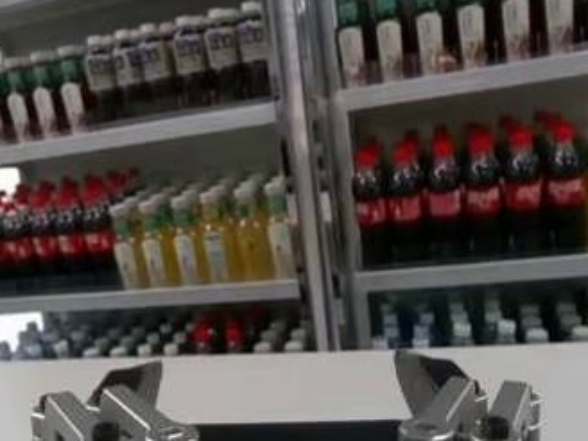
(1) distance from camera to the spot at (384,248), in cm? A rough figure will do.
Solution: 119 centimetres
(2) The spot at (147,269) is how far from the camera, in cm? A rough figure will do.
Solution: 130 centimetres
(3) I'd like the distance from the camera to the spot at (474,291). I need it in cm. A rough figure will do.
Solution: 133 centimetres
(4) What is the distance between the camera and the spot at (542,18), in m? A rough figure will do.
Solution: 1.10 metres
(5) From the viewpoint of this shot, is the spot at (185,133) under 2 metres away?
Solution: yes
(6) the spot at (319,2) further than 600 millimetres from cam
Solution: yes
